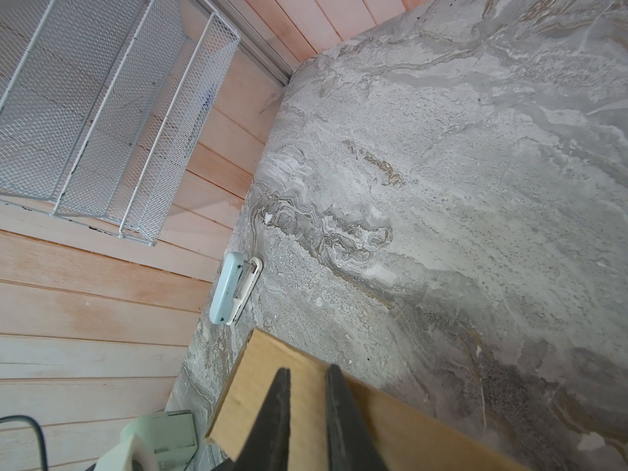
Tell me the distance from the viewpoint to the point at [86, 446]. Measure in inches.
It's 19 inches away.
What depth does the camera see the point at [42, 392] at? Measure in inches.
It's 17 inches away.
quick check: the point at [289, 60] or the point at [468, 17] closer to cam?
Going with the point at [468, 17].
